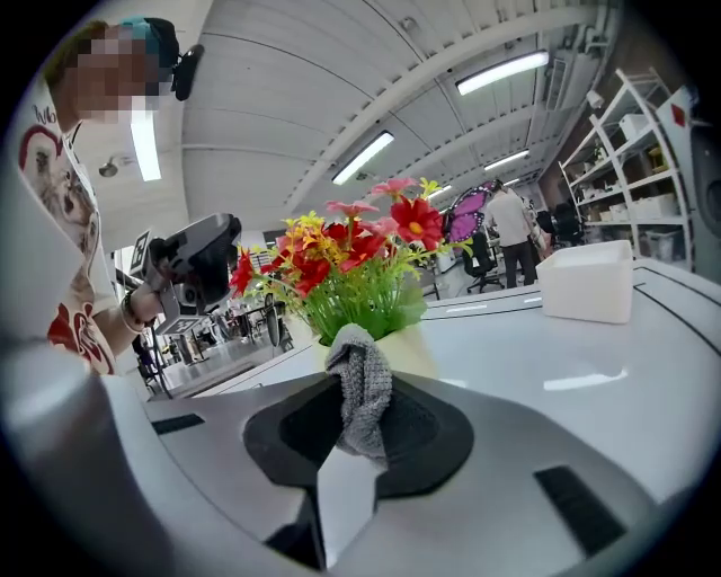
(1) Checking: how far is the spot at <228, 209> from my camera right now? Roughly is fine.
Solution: Maybe 2.6 m.
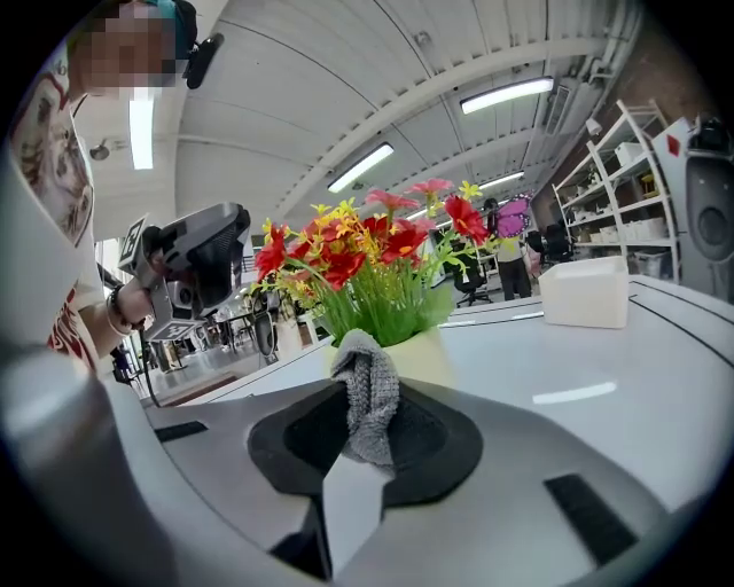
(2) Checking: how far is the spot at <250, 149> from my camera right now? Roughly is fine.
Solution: Maybe 1.6 m.
